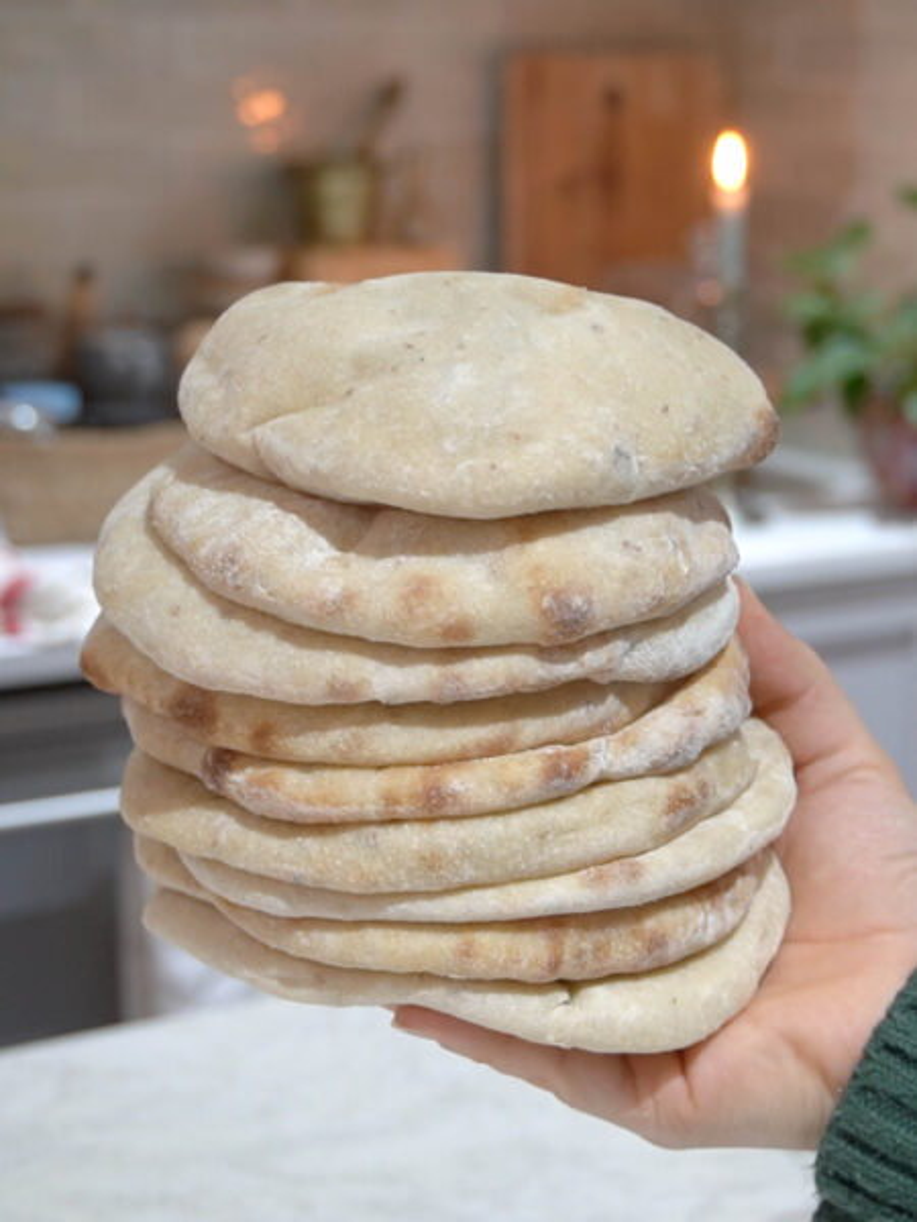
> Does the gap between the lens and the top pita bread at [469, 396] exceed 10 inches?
Yes.
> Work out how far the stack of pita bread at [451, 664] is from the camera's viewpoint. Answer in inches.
Roughly 22.5 inches.
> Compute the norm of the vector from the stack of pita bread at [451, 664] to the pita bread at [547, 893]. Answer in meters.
Roughly 0.059 meters.
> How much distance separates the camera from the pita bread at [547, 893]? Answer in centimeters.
Roughly 58.5 centimeters.
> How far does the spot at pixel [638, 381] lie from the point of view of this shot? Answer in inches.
Roughly 23.3 inches.
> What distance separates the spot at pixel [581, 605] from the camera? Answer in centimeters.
Roughly 56.7 centimeters.
